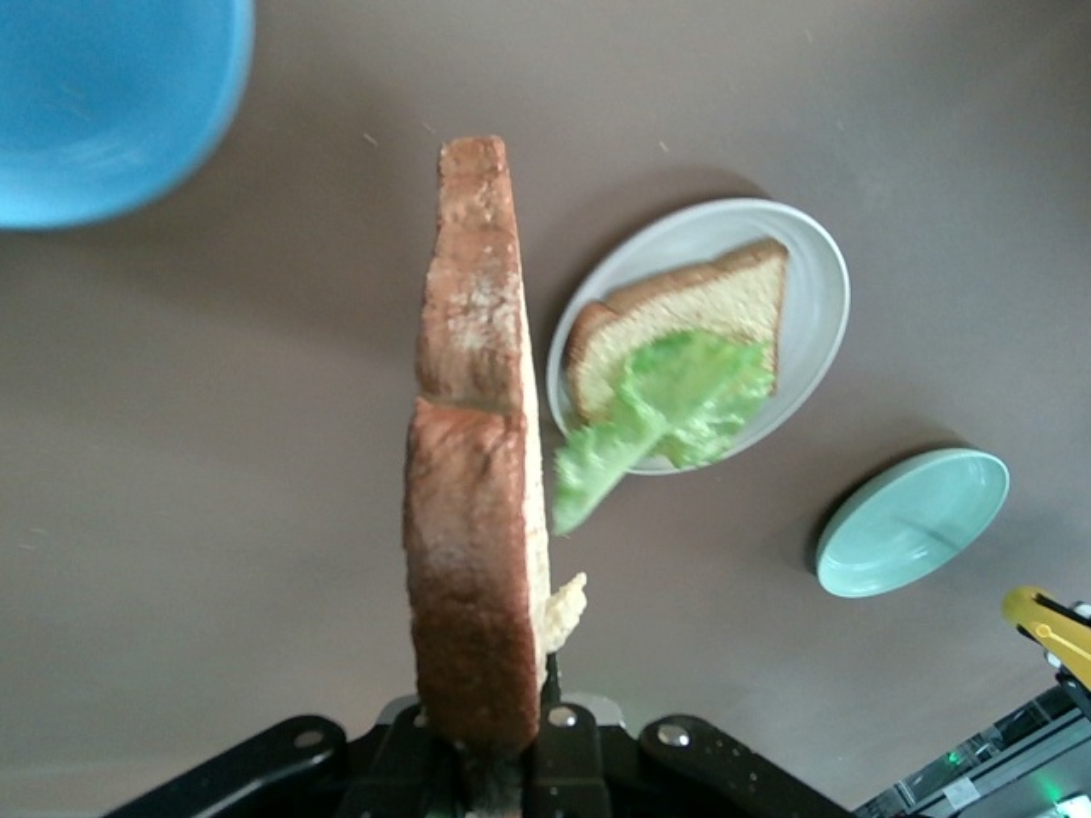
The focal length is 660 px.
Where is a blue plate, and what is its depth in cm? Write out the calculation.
Pixel: (914, 515)
Edge pixels: (819, 575), (1003, 464)
Apparent span = √((1003 − 819)² + (575 − 464)²) = 215 px
Physical span ≈ 19.3 cm
Depth = focal length × physical span ÷ apparent span = 660 × 19.3 ÷ 215 = 59.2 cm
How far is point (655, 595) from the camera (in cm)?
62.2
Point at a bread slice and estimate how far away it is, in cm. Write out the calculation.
Pixel: (728, 297)
Edge pixels: (566, 359), (781, 303)
Apparent span = √((781 − 566)² + (359 − 303)²) = 222 px
Physical span ≈ 13.9 cm
Depth = focal length × physical span ÷ apparent span = 660 × 13.9 ÷ 222 = 41.3 cm
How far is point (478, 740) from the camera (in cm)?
10.1
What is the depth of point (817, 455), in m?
0.552
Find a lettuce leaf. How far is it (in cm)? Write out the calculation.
Pixel: (691, 387)
Edge pixels: (557, 463), (762, 363)
Apparent span = √((762 − 557)² + (463 − 363)²) = 228 px
Physical span ≈ 14.5 cm
Depth = focal length × physical span ÷ apparent span = 660 × 14.5 ÷ 228 = 42.0 cm
